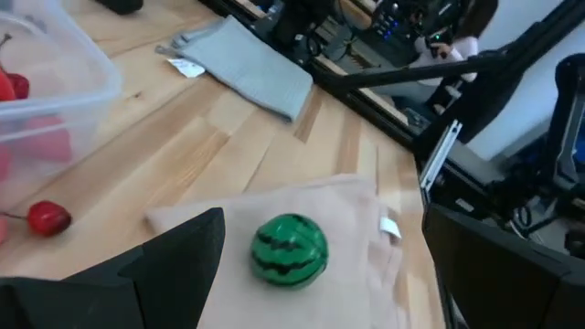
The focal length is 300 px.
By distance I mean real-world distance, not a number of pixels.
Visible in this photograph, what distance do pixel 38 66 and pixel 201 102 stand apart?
0.157m

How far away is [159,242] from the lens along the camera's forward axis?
0.076 m

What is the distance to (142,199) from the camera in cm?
23.5

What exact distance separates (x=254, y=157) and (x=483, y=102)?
467 millimetres

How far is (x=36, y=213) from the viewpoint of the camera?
17.3 centimetres

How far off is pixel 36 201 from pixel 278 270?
168 mm

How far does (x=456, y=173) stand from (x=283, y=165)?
1.563 feet

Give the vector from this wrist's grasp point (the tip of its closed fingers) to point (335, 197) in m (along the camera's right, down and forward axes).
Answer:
(0.036, 0.017, 0.241)

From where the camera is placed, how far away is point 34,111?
0.145m

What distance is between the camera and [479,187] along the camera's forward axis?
2.214 ft

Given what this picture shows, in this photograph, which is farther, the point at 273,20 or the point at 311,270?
the point at 273,20

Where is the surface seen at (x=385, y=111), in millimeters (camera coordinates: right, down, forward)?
(200, -123, 659)

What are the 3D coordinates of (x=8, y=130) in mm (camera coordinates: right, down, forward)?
(-142, -18, 145)

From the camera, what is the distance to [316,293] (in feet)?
0.848

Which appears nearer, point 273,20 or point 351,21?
point 273,20

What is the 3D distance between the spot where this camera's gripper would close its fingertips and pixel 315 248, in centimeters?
11.9

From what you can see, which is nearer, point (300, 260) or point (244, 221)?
point (300, 260)

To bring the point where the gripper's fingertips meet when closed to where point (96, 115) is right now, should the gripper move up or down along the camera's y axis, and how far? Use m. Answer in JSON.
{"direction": "up", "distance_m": 0.052}

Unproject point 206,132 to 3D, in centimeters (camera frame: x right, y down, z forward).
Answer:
(-9.9, -3.8, 32.7)

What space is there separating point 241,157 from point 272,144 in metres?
0.060

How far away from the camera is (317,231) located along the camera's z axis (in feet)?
0.762

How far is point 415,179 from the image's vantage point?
56.7 cm

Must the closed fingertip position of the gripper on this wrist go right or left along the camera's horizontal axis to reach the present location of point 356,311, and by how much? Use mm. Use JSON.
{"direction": "right", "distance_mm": 45}

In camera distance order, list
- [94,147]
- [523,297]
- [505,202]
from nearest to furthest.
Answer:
[523,297]
[94,147]
[505,202]

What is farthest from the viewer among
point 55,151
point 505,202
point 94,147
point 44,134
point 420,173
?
point 505,202

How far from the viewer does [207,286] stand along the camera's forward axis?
9.1 centimetres

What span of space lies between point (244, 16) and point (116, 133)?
1.367 feet
